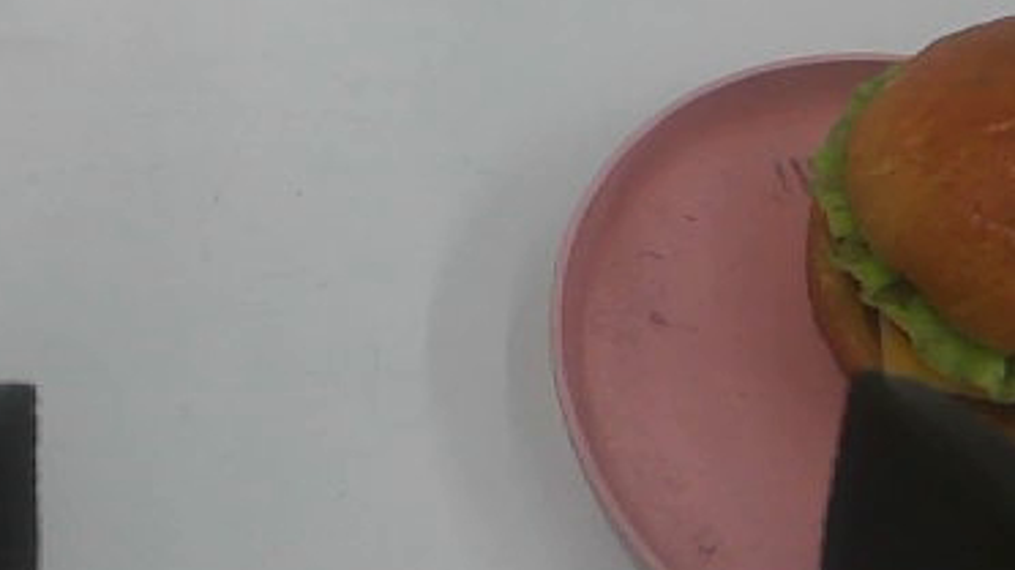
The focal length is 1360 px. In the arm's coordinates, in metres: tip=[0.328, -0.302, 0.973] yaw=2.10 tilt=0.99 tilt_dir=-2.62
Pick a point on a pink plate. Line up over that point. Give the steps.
Pink plate: at (683, 339)
Where the gripper would land: below the image
Offset right in the image ≈ 0.082 m
Offset up in the image ≈ 0.132 m
Image right, in the arm's axes = (cos(yaw), sin(yaw)) = (cos(2.10), sin(2.10)) = (-0.505, 0.863)
Image up, in the arm's axes = (-sin(yaw), cos(yaw)) = (-0.863, -0.505)
Move = offset right × image right + offset up × image up = 0.082 × (-0.505, 0.863) + 0.132 × (-0.863, -0.505) = (-0.155, 0.004) m
New position = tip + move = (0.328, -0.302) + (-0.155, 0.004) = (0.173, -0.298) m
Distance to move = √((-0.155)² + 0.004²) = 0.155 m
Lined up before the move (within 0.02 m)? 0.155 ≥ 0.02, so no
